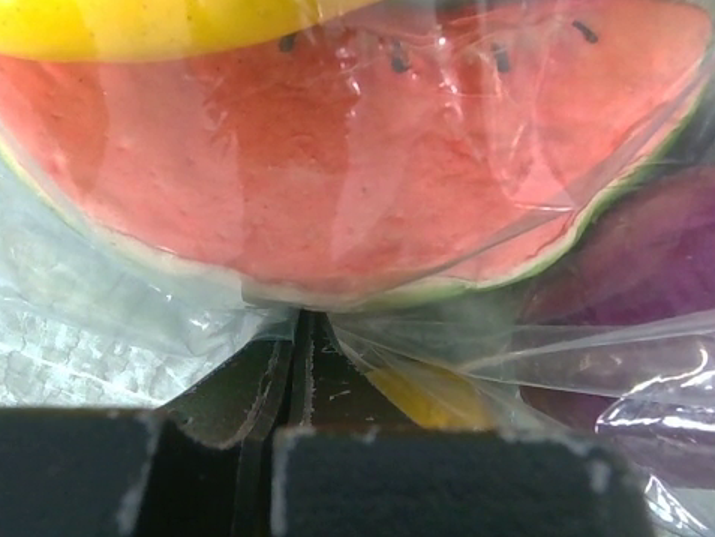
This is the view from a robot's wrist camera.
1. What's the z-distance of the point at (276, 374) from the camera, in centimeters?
9.6 cm.
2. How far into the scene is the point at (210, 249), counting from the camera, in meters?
0.110 m.
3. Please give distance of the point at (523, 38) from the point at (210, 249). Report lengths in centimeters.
7.7 cm.
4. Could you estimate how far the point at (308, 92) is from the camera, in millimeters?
108 mm.
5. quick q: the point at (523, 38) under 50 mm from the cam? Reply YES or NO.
NO.
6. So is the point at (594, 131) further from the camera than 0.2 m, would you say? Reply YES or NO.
NO.
